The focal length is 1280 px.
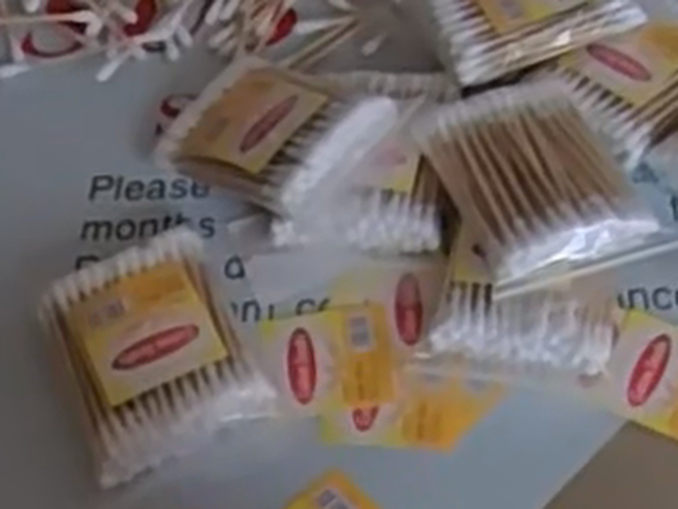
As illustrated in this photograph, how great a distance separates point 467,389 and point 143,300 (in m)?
0.11

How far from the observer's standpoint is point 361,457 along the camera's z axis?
0.41m

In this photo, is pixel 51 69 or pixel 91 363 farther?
pixel 51 69

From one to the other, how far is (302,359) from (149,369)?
0.165 feet

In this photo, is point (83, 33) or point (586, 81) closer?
point (586, 81)

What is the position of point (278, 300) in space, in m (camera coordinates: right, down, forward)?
(-0.020, 0.016, 0.444)

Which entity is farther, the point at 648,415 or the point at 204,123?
the point at 204,123

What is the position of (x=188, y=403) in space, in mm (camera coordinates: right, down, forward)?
(-46, 46, 404)

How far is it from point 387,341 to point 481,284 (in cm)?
3.8

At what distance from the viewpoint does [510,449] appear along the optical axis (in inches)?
15.85

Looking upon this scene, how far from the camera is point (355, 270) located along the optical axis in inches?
17.43

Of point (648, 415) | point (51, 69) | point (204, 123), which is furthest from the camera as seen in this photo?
point (51, 69)

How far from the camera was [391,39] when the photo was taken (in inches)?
20.02

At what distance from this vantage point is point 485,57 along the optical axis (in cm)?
45.8

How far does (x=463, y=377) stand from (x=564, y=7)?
0.485 ft

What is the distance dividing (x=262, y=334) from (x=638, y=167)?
14.6 cm

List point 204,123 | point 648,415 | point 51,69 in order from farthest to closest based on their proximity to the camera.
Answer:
point 51,69 → point 204,123 → point 648,415

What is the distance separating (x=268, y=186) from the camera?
17.18 inches

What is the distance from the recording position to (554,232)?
40.3 cm

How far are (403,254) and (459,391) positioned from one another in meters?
0.06

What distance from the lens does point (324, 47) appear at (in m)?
0.51

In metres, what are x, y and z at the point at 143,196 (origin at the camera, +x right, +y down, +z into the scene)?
(-0.071, -0.022, 0.478)

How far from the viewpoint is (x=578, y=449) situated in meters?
0.40
